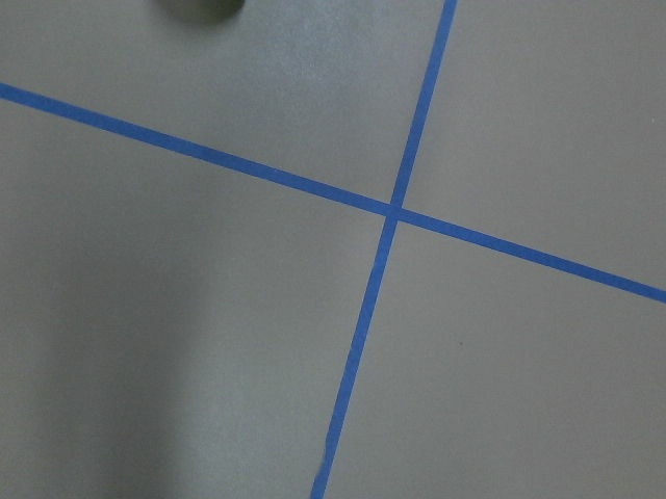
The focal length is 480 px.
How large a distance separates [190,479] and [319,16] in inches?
14.09

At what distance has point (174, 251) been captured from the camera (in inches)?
13.61

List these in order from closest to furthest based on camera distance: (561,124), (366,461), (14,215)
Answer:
(14,215), (366,461), (561,124)

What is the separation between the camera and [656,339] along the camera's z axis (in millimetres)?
418

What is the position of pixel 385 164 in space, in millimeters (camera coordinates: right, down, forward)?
(41, -65, 374)

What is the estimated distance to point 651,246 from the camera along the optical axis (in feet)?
1.37

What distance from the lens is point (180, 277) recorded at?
34.6cm

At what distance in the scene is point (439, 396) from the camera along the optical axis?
0.38 metres

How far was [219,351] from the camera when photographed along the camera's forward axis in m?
0.35

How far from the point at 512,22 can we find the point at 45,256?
0.40 m

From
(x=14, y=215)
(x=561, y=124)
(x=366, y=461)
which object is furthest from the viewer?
(x=561, y=124)

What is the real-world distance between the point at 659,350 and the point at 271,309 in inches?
13.39

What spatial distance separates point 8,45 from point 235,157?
16.9 centimetres

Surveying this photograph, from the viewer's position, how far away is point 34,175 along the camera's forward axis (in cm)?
32.9

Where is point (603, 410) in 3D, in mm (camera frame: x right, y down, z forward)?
(230, 139, 408)

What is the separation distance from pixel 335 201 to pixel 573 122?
21.6cm

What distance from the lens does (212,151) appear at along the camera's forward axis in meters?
0.35

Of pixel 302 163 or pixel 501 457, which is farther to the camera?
pixel 501 457

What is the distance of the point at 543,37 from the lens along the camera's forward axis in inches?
15.71

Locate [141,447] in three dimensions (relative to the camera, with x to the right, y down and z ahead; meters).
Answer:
(-0.137, 0.143, 0.341)

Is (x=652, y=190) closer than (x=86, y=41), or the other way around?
(x=86, y=41)

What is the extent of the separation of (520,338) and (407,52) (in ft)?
0.81

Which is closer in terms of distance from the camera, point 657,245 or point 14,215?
point 14,215
